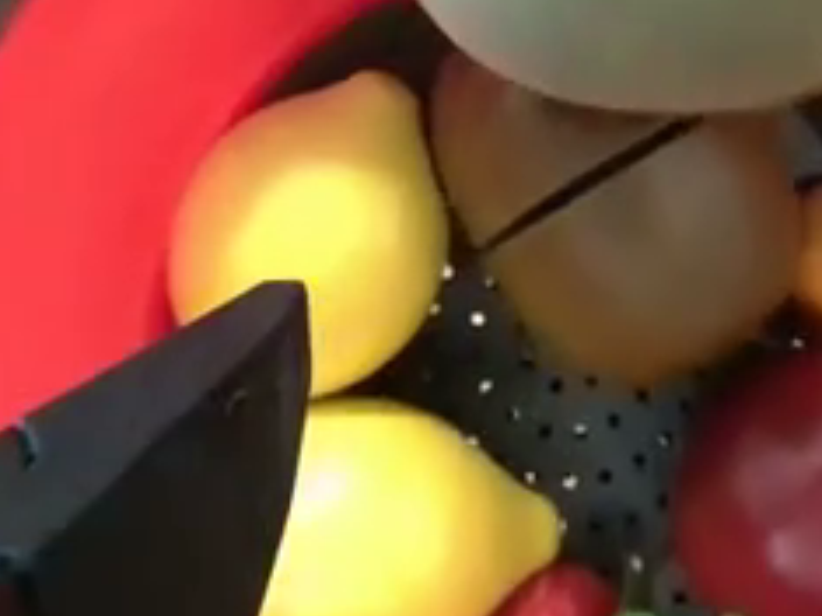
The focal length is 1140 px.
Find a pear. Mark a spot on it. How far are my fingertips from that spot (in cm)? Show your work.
Where the fingertips would meet: pixel (626, 361), depth ≈ 11.0 cm
Pear: pixel (309, 204), depth ≈ 16.7 cm
Ahead = object depth − fingertip depth = 16.7 − 11.0 = 5.7 cm
Right of the fingertips ≈ -4.1 cm
Down from the fingertips ≈ -1.3 cm
Total distance = √(ahead² + right² + down²) = √(5.7² + (-4.1)² + (-1.3)²) = 7.1 cm
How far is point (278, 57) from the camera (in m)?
0.175
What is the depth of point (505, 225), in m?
0.170
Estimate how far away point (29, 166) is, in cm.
15.5
